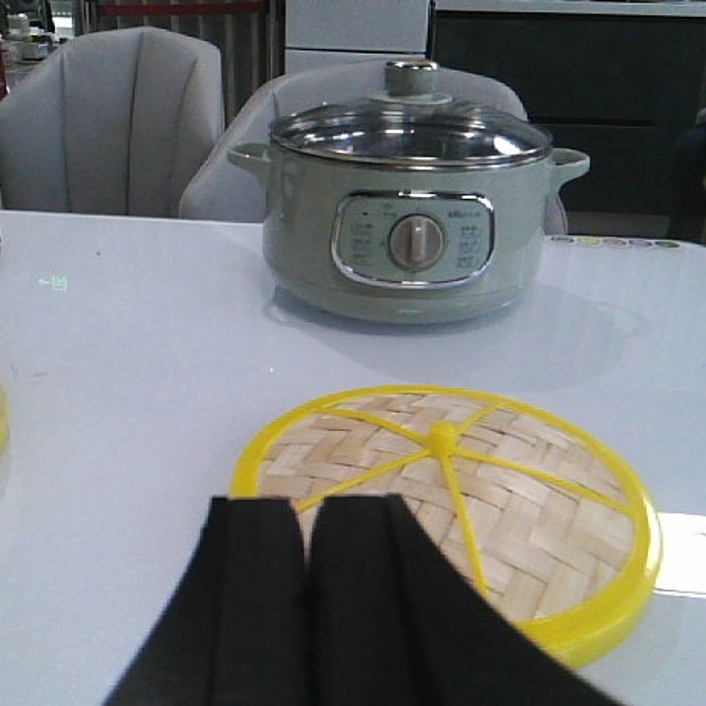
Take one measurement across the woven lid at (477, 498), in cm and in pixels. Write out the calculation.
Physical span ≈ 21.1 cm
Opposite edges: (297, 410), (651, 584)
Span in the image = √((651 - 297)² + (584 - 410)²) = 394 px
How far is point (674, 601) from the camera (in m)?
0.353
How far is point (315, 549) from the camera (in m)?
0.101
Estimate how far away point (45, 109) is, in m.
1.481
